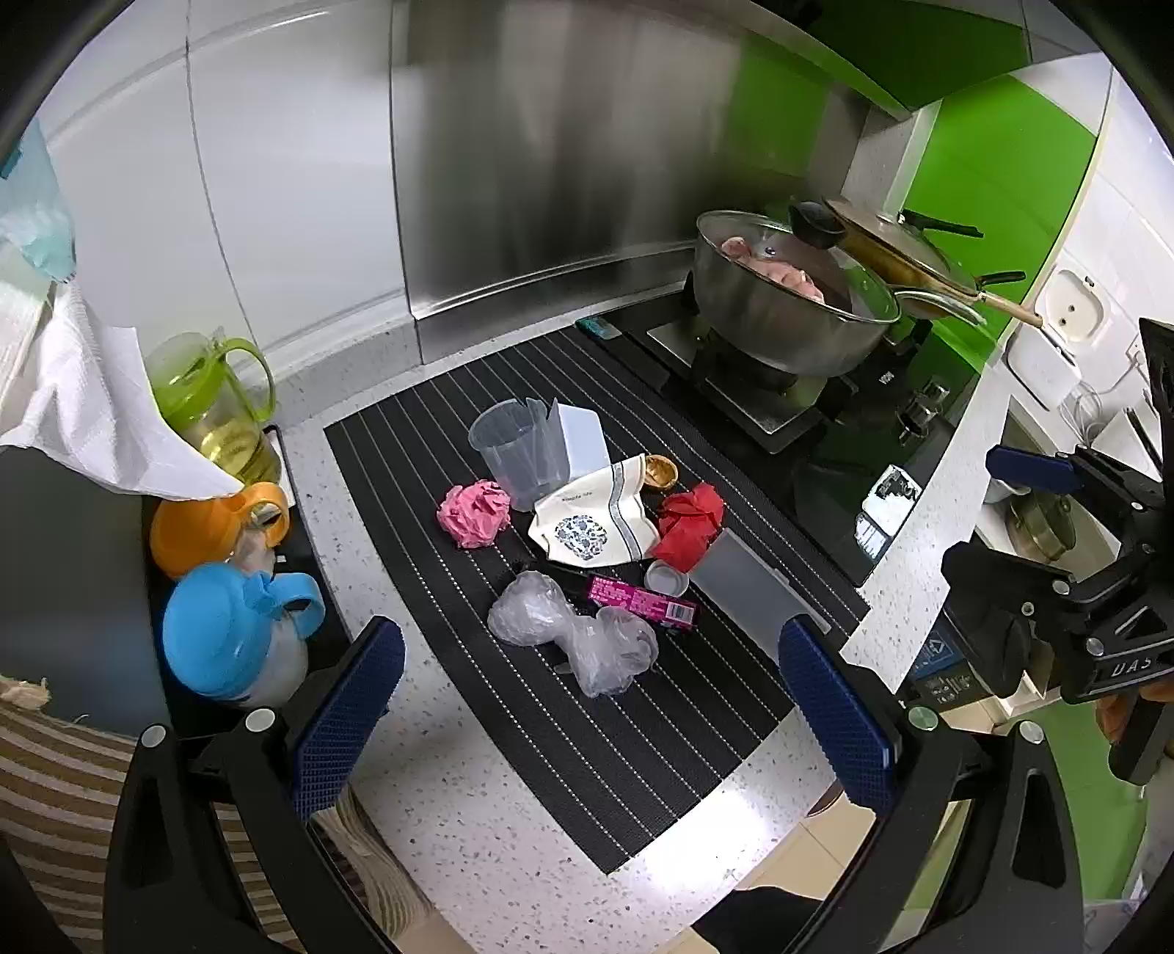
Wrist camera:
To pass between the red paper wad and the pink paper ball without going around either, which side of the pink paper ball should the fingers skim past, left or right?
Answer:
Right
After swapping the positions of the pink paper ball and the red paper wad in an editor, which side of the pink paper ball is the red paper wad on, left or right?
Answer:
Left
